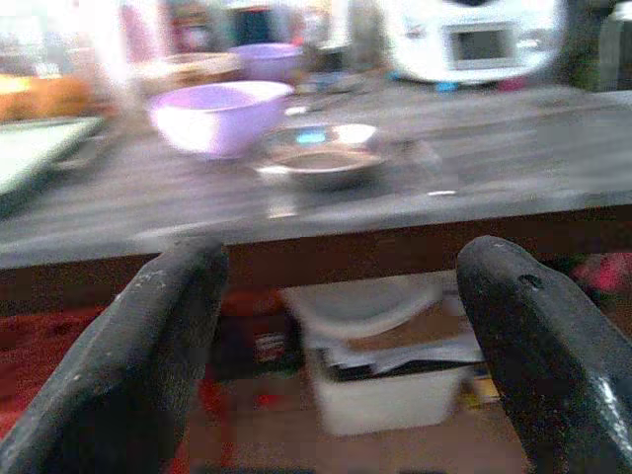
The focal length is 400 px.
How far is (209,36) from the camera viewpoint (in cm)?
81.9

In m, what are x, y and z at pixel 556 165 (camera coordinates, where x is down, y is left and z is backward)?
(-0.071, -0.229, -0.385)

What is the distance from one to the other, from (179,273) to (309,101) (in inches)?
24.76

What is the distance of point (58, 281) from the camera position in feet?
1.053

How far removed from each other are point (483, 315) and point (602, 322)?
0.024 m

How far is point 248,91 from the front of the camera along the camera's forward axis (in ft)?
1.593

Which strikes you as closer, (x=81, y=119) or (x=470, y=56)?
(x=81, y=119)

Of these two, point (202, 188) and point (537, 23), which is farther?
point (537, 23)

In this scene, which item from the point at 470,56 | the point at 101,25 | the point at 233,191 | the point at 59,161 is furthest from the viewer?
the point at 470,56

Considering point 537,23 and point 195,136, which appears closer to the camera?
point 195,136

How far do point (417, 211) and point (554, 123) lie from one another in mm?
302

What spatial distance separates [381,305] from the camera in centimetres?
84.4

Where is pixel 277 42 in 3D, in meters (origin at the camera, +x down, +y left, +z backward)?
(-0.414, 0.087, -0.846)

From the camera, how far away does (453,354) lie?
80.6 cm

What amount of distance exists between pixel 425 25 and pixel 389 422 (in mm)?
786

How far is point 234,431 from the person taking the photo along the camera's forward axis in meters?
0.882

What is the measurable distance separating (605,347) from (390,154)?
1.259 feet

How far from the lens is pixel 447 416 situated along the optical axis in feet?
2.972

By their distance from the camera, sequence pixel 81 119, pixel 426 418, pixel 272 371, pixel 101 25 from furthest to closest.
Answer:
pixel 272 371 → pixel 426 418 → pixel 81 119 → pixel 101 25

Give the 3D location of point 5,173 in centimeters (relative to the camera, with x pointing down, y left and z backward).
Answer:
(-6.4, 30.5, -38.8)

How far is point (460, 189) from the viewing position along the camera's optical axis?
35.1 cm

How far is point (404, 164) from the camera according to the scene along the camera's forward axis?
0.402 meters

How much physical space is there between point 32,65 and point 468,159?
0.762 m
